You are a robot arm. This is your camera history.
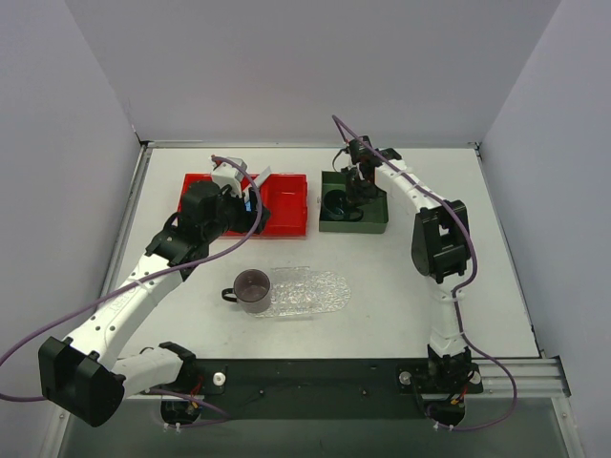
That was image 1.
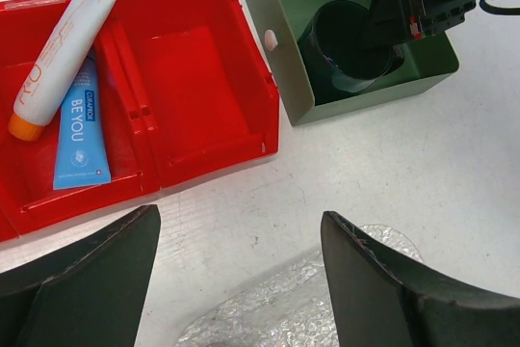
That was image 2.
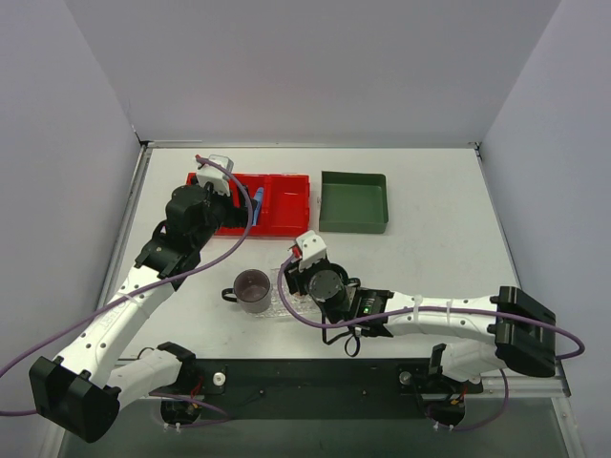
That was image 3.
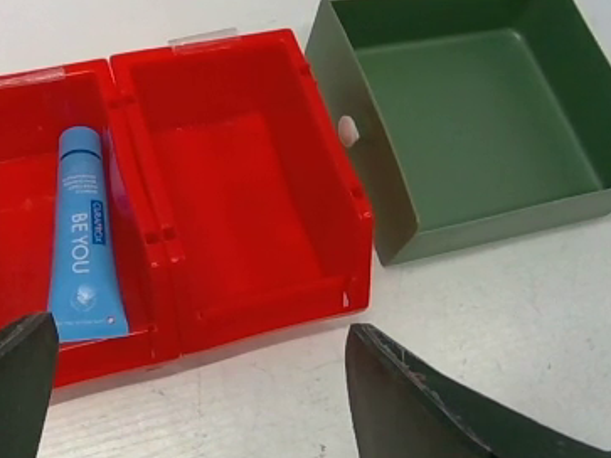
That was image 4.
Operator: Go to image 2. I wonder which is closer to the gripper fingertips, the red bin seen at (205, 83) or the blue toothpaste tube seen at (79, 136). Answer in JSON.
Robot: {"result": "blue toothpaste tube"}
